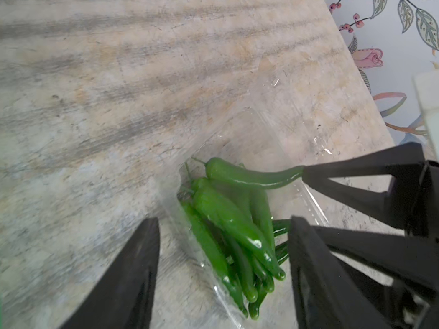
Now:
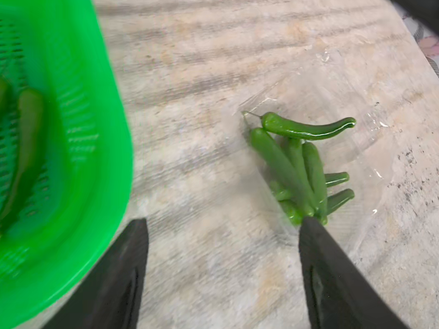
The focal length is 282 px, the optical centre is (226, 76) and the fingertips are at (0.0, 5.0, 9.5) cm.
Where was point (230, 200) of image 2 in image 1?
[164, 278]
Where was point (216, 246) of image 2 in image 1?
out of view
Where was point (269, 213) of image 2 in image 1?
[209, 286]
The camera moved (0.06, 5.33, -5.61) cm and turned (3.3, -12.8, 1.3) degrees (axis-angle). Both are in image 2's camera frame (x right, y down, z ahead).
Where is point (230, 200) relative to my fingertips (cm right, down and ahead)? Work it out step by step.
Same point in image 1: (164, 278)
Lens distortion: small
Corrected for the turn = (164, 278) rotated by (-3.3, 12.8, -1.3) degrees = (232, 299)
Shift in y = 299 - 200 = 99 px
Pixels from centre = 299 - 76 = 223 px
Depth = (focal length * move down - pixels from centre * move ahead) / shift = (282 * 5.33 - 223 * (-5.61)) / 99 = (1503.06 - (-1251.03)) / 99 = 2754.09 / 99 = 27.8 cm
Right of the camera: about 0.4 cm
Down from the camera: about 11.5 cm
From the fingertips = (right, down, depth) - fingertips = (0.4, 11.5, 27.8) - (0.0, 5.0, 9.5) = (0.4, 6.5, 18.3) cm
Between the fingers? no
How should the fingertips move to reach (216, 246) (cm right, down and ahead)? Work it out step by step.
Same point in image 1: out of view, so can't triangulate
Depth by eye: about 26.3 cm
Right of the camera: about -0.9 cm
Down from the camera: about 14.9 cm
From the fingertips = (right, down, depth) - fingertips = (-0.9, 14.9, 26.3) - (0.0, 5.0, 9.5) = (-0.9, 9.9, 16.8) cm
Between the fingers? no
